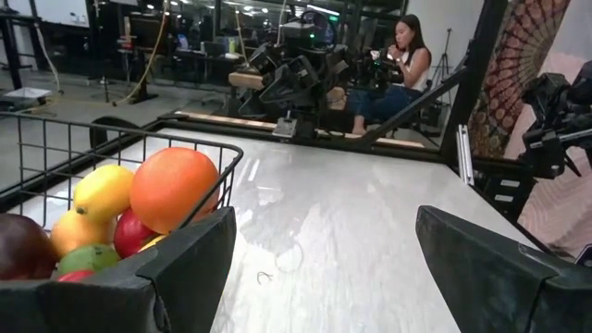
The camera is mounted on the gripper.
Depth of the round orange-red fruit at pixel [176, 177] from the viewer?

Approximately 9.3 inches

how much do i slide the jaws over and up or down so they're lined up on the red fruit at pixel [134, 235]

6.1 inches left and 3.5 inches down

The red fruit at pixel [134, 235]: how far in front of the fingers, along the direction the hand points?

Approximately 5.1 inches

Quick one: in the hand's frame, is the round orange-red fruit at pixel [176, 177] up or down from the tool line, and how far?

1.2 inches down

